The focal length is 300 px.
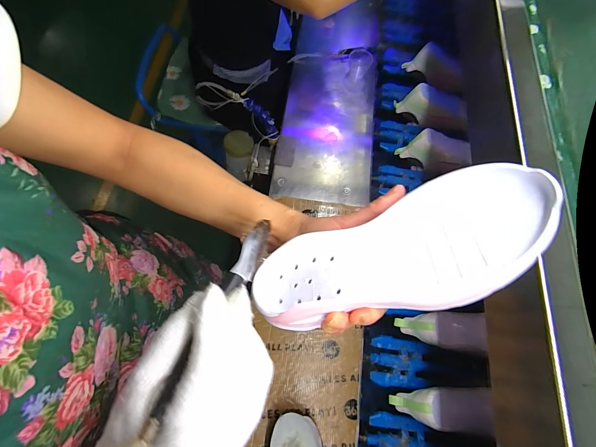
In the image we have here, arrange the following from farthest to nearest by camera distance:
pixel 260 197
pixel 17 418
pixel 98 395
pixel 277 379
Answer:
pixel 277 379
pixel 260 197
pixel 98 395
pixel 17 418

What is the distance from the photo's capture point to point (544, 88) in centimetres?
31.8

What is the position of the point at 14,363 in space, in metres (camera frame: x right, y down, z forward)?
(-0.147, 0.072, 0.153)

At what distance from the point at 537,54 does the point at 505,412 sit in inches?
22.95

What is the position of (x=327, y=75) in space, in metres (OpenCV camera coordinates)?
(0.081, -0.402, 0.802)

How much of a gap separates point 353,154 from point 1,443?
2.289ft

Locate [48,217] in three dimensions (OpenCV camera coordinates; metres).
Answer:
(-0.155, -0.004, 0.184)

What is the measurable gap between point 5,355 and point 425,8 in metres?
1.092

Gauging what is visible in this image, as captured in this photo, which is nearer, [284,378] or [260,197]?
[260,197]

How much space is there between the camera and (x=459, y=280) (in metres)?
0.207

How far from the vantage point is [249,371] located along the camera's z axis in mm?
200

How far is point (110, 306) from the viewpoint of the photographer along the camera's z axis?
247 mm

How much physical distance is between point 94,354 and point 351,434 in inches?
18.83

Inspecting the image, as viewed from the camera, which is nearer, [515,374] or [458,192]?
[458,192]

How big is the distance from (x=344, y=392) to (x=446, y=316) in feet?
0.786

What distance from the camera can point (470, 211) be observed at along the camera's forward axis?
208 millimetres

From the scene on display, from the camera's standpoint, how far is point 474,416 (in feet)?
1.679

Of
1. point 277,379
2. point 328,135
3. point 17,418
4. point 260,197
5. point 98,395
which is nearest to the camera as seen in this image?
point 17,418

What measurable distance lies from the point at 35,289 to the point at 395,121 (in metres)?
0.805

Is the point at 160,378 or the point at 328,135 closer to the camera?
the point at 160,378

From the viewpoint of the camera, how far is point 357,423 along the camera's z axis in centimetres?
52.8

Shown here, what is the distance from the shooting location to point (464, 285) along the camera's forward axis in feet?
0.671

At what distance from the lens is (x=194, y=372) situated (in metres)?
0.172
